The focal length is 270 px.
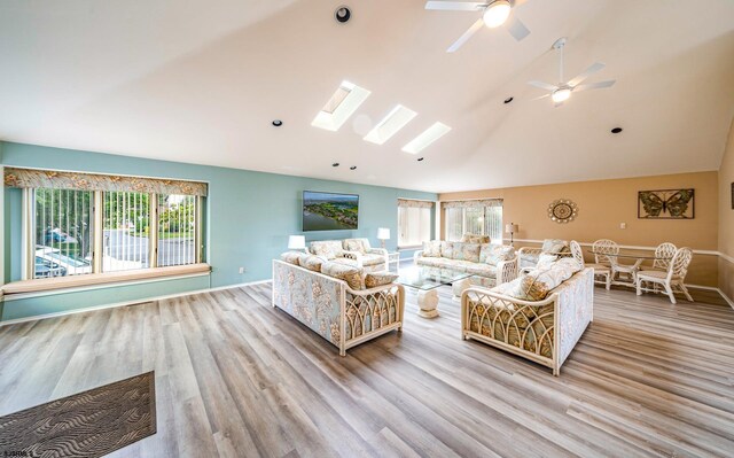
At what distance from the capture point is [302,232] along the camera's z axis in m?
6.26

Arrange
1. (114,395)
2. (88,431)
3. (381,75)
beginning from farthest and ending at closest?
(381,75)
(114,395)
(88,431)

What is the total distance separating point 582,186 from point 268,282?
770cm

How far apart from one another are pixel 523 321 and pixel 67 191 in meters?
6.31

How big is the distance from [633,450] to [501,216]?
6.99 meters

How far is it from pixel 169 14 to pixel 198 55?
0.49 meters

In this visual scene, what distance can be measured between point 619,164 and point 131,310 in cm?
920

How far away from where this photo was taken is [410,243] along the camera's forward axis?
888cm

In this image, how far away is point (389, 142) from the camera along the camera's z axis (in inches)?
202

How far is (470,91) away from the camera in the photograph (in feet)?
12.6

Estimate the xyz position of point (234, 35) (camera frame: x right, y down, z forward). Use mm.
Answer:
(-1238, -1811, 2494)

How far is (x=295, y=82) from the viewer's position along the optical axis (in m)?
3.24

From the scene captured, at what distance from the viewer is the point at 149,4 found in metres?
2.04

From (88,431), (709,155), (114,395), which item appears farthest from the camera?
(709,155)

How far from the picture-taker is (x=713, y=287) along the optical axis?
5.16 m

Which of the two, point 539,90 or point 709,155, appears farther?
point 709,155

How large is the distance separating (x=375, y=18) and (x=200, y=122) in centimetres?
265

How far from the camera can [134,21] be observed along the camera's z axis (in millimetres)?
2146

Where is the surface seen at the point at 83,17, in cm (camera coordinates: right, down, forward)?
(-219, -163, 206)

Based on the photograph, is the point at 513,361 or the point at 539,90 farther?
the point at 539,90

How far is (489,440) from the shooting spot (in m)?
1.69

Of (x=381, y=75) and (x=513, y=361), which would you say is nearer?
(x=513, y=361)

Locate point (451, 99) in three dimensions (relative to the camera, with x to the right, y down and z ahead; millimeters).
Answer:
(1261, -1939, 3992)
